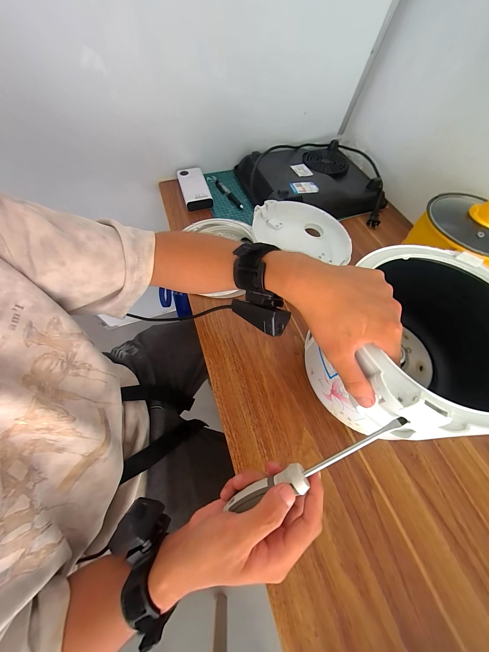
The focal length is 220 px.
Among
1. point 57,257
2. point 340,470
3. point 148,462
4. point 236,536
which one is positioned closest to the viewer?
point 236,536

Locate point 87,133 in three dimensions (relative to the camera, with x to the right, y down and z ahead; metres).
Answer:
(-0.761, -0.931, 1.086)

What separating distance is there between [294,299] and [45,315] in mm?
258

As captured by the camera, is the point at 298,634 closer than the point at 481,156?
Yes

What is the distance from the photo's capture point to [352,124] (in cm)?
63.6

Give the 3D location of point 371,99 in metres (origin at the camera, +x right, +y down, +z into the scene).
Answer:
(0.333, -0.591, 0.587)

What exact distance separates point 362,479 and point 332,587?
0.117 meters

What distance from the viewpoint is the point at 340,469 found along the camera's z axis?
301 mm

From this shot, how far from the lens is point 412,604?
24.5 centimetres

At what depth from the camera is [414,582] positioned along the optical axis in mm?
253

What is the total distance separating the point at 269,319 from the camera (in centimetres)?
23.9

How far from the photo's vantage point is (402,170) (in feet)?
2.523

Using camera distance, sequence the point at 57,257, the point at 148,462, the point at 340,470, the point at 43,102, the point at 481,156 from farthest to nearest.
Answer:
the point at 43,102, the point at 481,156, the point at 148,462, the point at 340,470, the point at 57,257

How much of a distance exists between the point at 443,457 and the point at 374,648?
227mm

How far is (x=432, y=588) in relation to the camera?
25.5cm

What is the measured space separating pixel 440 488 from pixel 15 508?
48.2 cm

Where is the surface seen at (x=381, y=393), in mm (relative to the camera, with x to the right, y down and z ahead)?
(117, 58, 192)

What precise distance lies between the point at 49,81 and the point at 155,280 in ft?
4.702

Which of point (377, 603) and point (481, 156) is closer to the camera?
point (377, 603)

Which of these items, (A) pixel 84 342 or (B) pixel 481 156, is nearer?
(A) pixel 84 342

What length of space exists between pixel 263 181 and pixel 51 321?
55.2cm

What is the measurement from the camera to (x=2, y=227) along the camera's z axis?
7.76 inches

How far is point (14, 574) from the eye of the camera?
200 mm
